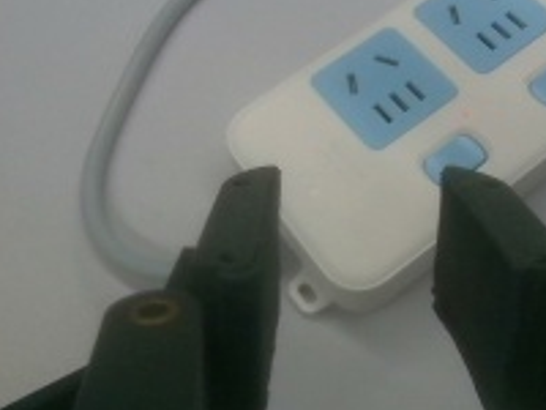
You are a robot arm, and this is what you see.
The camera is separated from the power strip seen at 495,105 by 17 centimetres.
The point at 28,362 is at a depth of 19 centimetres.
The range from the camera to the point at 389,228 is 16 centimetres.
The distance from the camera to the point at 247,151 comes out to 18 centimetres.
